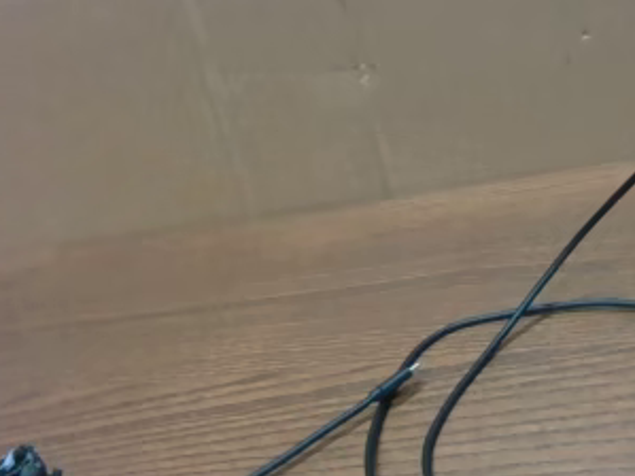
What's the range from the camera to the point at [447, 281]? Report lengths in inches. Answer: ~18.9 in
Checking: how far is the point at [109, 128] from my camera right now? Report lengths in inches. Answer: ~27.8 in
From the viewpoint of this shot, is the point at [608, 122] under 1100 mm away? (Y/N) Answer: Y
